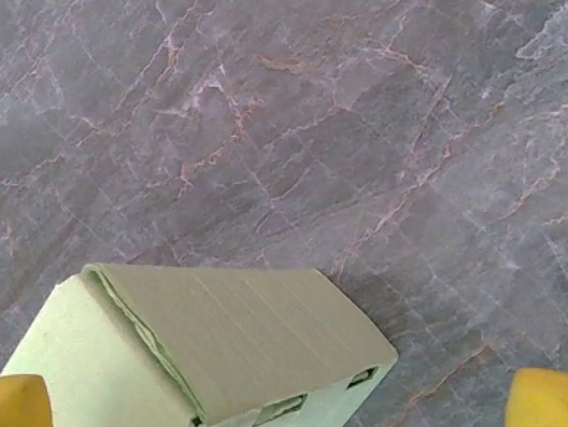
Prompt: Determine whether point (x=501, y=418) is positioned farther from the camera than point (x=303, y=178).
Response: No.

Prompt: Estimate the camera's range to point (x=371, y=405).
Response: 0.184 meters.

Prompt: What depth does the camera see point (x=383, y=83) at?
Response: 0.192 meters.

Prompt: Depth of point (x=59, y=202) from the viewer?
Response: 0.262 meters.

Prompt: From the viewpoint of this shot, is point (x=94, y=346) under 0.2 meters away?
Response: Yes.

